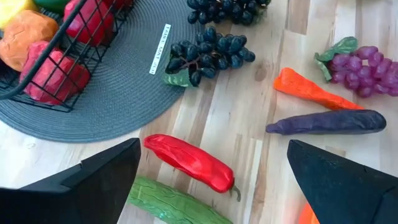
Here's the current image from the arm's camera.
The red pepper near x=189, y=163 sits 15 cm from the gripper's fingertips.
